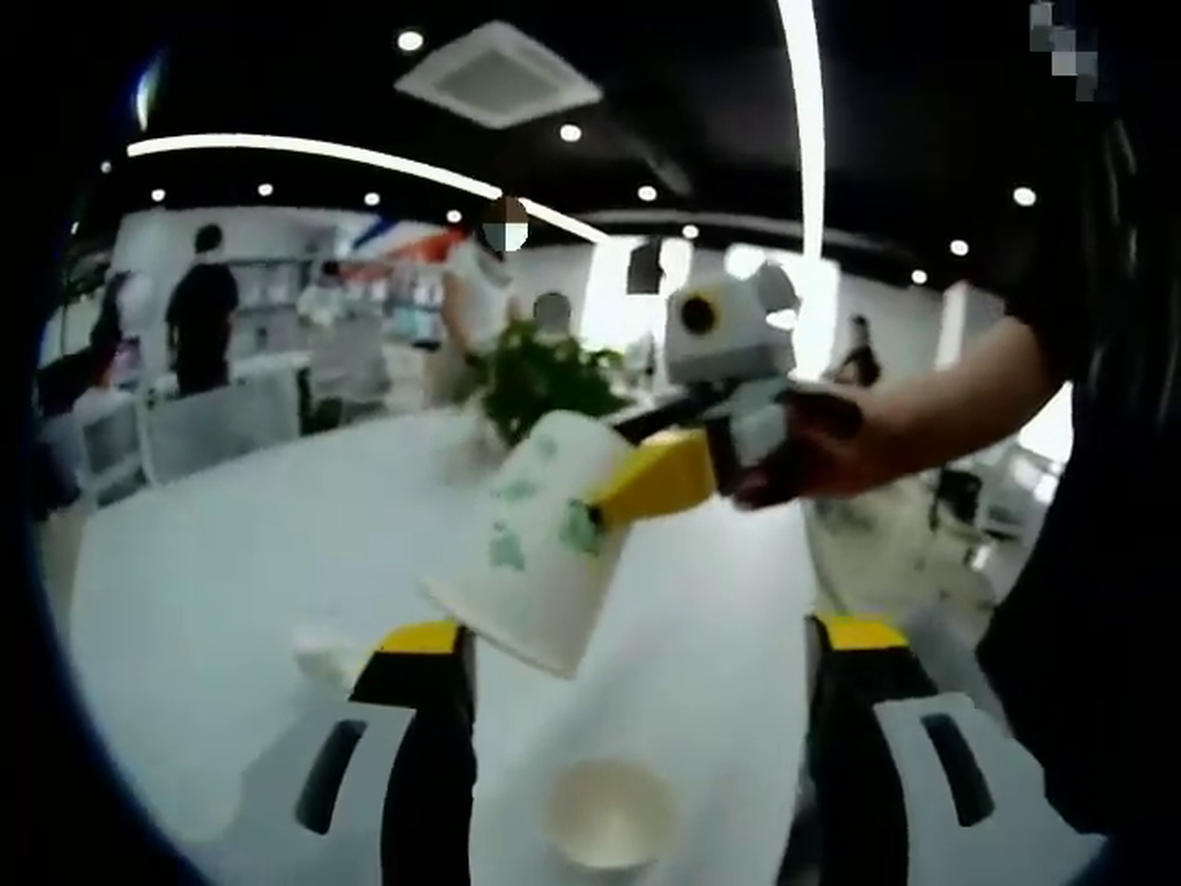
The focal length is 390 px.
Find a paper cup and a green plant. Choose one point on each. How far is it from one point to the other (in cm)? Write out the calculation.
Paper cup: pixel (526, 589), depth ≈ 11.7 cm
Green plant: pixel (530, 377), depth ≈ 70.5 cm
Gap in the image plane ≈ 24.3 cm
Depth gap = 70.5 - 11.7 = 58.8 cm
Distance = sqrt(gap in the image plane^2 + depth gap^2) = sqrt(24.3^2 + 58.8^2) = 63.6 cm
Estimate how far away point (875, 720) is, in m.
0.053
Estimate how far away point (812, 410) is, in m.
0.209
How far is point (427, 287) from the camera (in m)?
4.457
